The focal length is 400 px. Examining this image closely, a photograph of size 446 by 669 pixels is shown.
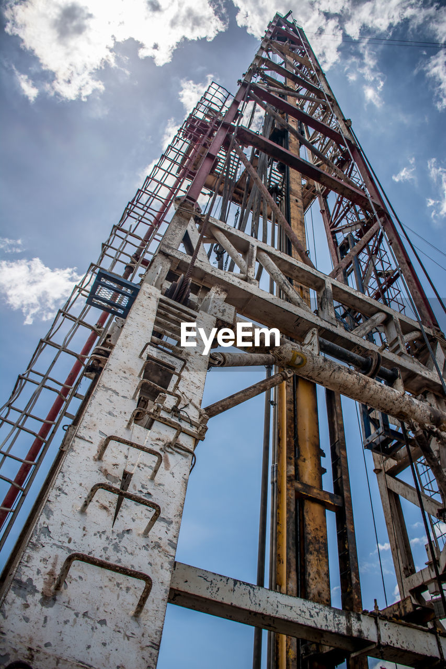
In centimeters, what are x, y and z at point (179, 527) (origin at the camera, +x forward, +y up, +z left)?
(214, -104, 24)

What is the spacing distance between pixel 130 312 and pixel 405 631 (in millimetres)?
3302

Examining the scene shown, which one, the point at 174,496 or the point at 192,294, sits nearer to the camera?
the point at 174,496

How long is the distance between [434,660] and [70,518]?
3.05m

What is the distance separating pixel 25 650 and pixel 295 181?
377 inches

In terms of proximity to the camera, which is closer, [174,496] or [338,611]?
[174,496]

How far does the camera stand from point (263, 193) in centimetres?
600

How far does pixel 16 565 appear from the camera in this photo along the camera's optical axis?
163cm

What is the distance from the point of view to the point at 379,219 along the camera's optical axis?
696cm

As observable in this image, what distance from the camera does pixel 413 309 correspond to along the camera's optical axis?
224 inches

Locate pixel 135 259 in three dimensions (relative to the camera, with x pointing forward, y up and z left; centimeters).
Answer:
(597, 113, 133)

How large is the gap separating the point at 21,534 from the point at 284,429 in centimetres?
368

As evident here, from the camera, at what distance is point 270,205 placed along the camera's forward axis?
19.2ft

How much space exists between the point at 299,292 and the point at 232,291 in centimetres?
281

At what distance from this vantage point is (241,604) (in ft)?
8.46

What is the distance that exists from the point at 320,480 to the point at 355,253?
147 inches

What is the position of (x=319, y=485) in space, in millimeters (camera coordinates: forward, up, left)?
(5082, -1945, -1236)

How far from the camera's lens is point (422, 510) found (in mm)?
3801

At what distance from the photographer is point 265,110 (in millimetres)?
8297

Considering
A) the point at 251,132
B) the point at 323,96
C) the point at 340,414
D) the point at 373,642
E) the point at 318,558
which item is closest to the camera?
the point at 373,642

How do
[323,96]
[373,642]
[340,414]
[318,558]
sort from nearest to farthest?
[373,642] → [318,558] → [340,414] → [323,96]

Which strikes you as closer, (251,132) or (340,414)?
(340,414)

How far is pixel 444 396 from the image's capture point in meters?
5.45
